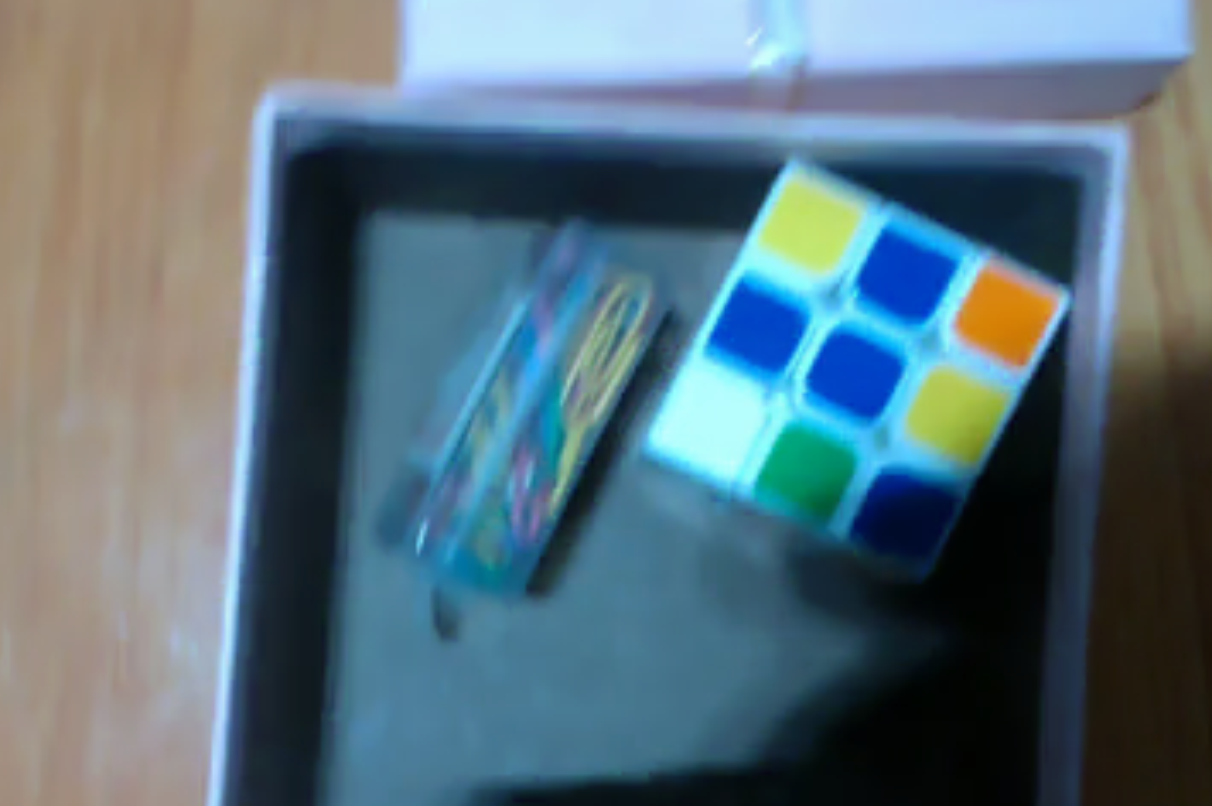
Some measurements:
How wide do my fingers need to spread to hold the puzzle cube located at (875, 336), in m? 0.055
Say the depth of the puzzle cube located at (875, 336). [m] 0.272
